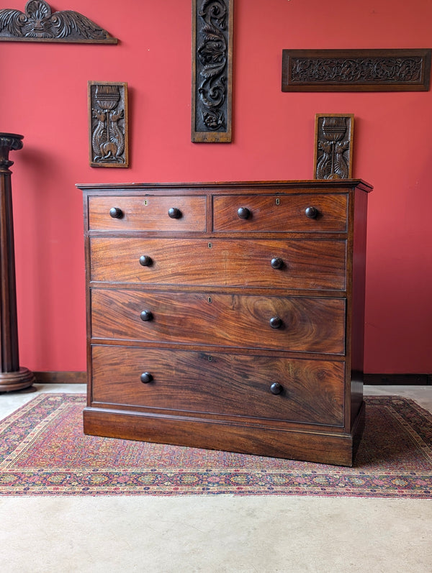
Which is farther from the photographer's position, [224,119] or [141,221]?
[224,119]

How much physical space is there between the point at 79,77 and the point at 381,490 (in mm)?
2887

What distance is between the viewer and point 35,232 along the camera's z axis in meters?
3.51

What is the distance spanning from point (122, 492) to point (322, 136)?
2359mm

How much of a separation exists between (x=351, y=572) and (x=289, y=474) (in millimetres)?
663

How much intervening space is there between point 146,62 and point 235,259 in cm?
169

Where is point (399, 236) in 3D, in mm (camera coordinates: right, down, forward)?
(1164, -314, 3426)

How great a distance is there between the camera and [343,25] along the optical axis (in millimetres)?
3285

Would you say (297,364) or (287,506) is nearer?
(287,506)

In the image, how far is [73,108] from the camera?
341cm

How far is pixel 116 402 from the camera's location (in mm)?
2613

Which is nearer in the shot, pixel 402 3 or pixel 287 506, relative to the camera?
pixel 287 506

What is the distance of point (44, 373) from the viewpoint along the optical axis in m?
3.58

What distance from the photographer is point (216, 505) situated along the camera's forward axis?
76.9 inches

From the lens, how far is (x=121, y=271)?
101 inches

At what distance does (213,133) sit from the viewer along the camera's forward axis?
3.39 meters

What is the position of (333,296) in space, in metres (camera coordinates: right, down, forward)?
(0.50, 0.04, 2.28)

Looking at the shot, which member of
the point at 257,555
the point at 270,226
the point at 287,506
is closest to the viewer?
the point at 257,555

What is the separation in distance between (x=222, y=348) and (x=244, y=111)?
1.67 m

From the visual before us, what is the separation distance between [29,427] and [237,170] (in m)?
1.93

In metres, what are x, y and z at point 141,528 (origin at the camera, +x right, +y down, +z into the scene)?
(-0.25, 0.81, 1.80)

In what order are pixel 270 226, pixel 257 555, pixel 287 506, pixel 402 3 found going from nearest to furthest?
pixel 257 555
pixel 287 506
pixel 270 226
pixel 402 3

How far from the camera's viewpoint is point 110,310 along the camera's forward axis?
102 inches
